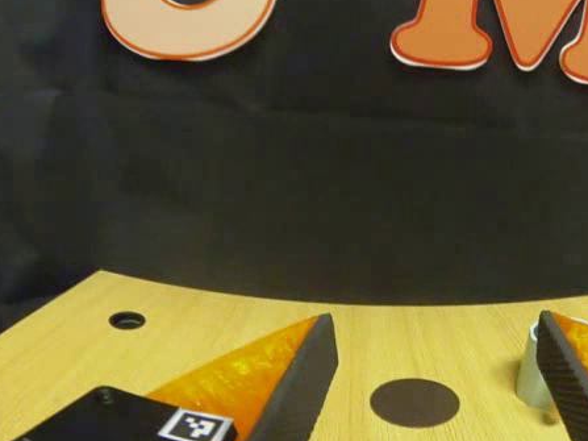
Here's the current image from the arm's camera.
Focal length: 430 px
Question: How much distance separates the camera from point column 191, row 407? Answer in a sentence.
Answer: Point column 191, row 407 is at a depth of 3.9 inches.

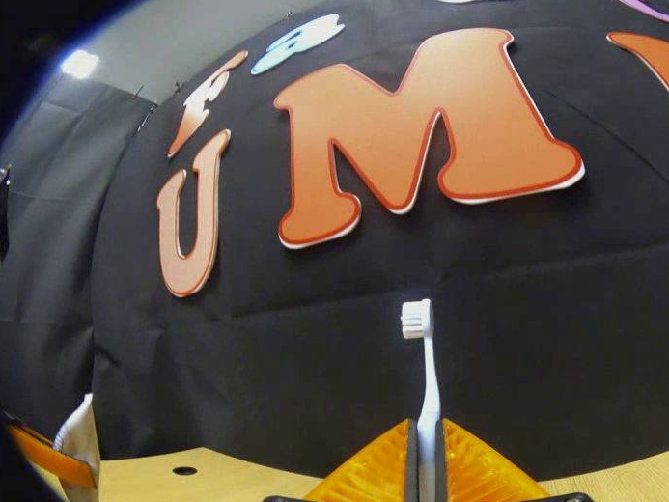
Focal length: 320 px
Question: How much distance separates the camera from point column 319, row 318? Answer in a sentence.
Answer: Point column 319, row 318 is at a depth of 14.3 inches.

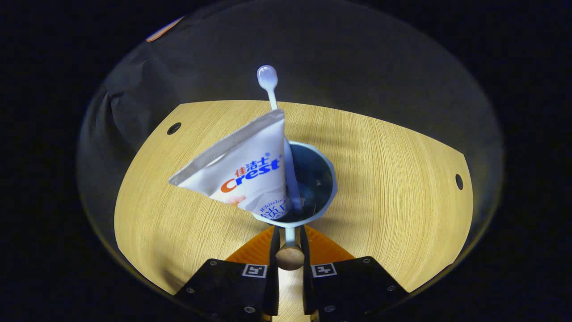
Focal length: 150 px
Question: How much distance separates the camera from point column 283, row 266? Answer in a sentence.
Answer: Point column 283, row 266 is at a depth of 3.2 inches.

